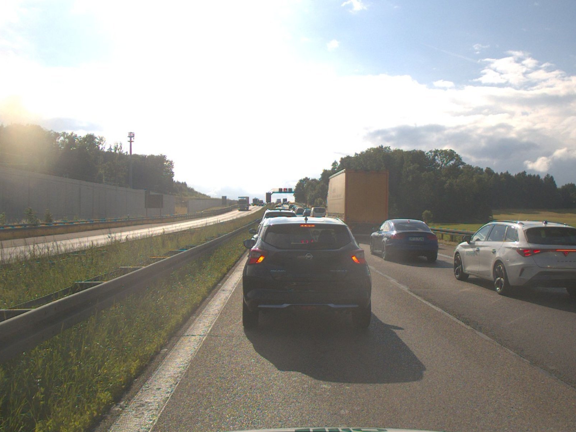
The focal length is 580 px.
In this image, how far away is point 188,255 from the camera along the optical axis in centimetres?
1247

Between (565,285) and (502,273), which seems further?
(502,273)

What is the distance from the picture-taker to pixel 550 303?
10.1m

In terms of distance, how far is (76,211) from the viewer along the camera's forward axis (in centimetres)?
7190

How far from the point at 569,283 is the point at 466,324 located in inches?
145

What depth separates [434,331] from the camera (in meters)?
7.68

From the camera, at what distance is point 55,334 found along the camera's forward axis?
5.01 metres

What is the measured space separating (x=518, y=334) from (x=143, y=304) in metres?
4.93

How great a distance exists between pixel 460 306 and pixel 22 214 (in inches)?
2174

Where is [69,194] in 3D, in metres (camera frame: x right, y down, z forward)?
(-25.76, -2.41, 69.71)

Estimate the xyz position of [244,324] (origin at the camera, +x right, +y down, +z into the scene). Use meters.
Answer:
(-0.61, 1.44, 8.10)

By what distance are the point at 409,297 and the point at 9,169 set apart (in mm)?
52031

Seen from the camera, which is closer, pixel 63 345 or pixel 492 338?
pixel 63 345

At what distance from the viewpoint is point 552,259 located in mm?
10596

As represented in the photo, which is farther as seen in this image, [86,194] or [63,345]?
[86,194]

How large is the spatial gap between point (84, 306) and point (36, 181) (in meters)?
59.3

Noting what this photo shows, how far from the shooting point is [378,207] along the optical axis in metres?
33.6

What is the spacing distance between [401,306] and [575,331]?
9.15 feet

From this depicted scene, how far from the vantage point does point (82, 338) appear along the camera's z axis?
5856mm

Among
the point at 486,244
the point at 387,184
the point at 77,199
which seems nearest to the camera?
the point at 486,244

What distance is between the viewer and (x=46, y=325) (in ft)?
16.7

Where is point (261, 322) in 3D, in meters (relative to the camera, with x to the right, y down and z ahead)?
(-0.35, 1.38, 7.91)

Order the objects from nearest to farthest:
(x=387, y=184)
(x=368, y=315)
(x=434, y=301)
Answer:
(x=368, y=315) → (x=434, y=301) → (x=387, y=184)
